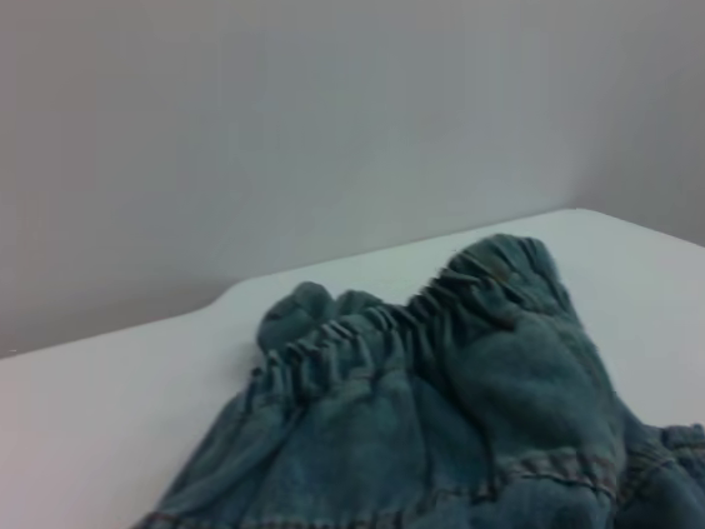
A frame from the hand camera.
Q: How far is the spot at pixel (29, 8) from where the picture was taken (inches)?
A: 13.3
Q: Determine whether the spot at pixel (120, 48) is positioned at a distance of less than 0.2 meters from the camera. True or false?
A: False
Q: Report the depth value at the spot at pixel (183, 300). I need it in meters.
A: 0.462
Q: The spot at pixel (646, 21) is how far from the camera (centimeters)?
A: 67.6
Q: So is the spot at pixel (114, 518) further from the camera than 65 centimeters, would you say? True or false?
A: False
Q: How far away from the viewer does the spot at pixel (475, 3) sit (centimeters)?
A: 52.8
